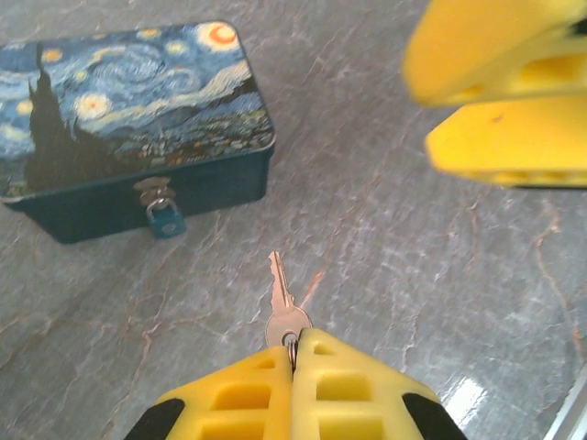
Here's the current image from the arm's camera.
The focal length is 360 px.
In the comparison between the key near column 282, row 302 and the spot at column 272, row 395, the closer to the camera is the spot at column 272, row 395.
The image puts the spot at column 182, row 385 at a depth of 0.24 metres.
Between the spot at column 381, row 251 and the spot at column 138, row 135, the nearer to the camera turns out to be the spot at column 138, row 135.
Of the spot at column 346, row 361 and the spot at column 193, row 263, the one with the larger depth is the spot at column 193, row 263.
